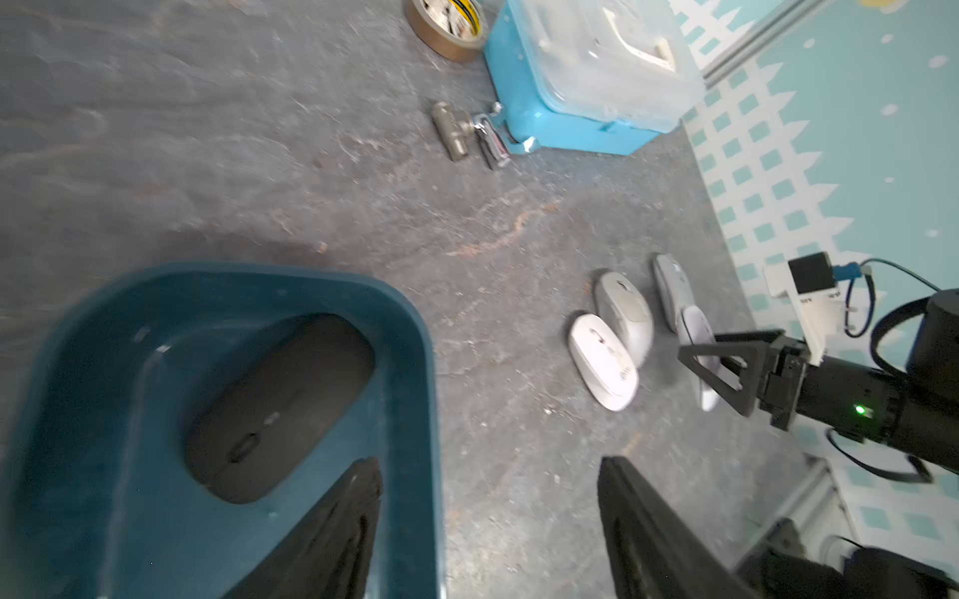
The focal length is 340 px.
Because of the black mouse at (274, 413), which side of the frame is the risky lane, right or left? left
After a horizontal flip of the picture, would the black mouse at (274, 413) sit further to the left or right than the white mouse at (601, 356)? right
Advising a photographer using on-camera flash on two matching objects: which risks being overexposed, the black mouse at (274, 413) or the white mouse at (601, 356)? the black mouse
